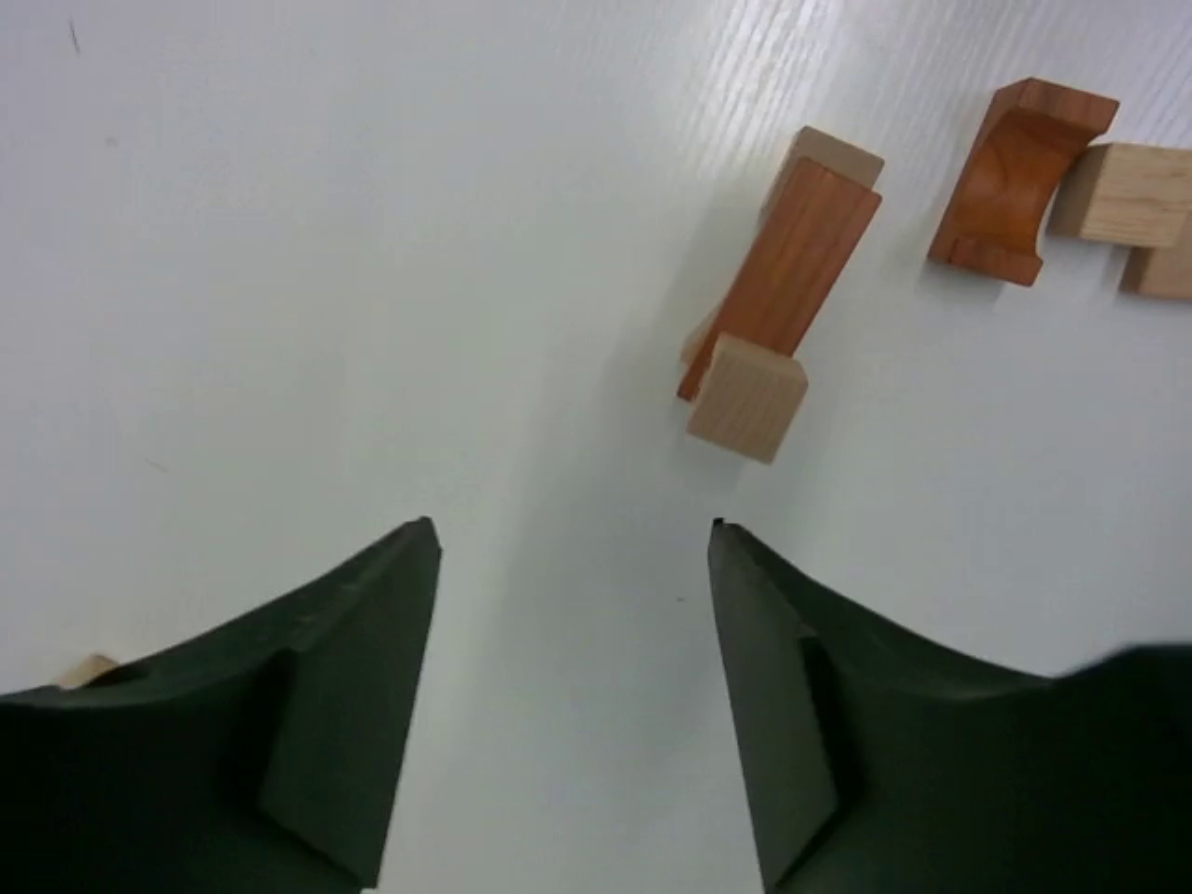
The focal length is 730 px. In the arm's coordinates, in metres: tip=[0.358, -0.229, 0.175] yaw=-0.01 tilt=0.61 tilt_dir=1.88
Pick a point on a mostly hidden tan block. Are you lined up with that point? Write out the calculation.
Mostly hidden tan block: at (1127, 190)
Where the gripper would land if lowered straight down: (670, 378)
Offset right in the picture ≈ 0.148 m
Offset up in the picture ≈ 0.070 m
Picture right, in the arm's axes = (cos(yaw), sin(yaw)) = (cos(-0.01), sin(-0.01)) = (1.000, -0.010)
Picture up, in the arm's axes = (-sin(yaw), cos(yaw)) = (0.010, 1.000)
Move = offset right × picture right + offset up × picture up = 0.148 × (1.000, -0.010) + 0.070 × (0.010, 1.000) = (0.149, 0.069) m
Target = tip + move = (0.358, -0.229) + (0.149, 0.069) = (0.507, -0.160) m
Length of the move = √(0.149² + 0.069²) = 0.164 m
Lined up (within 0.02 m)? 0.164 ≥ 0.02, so no
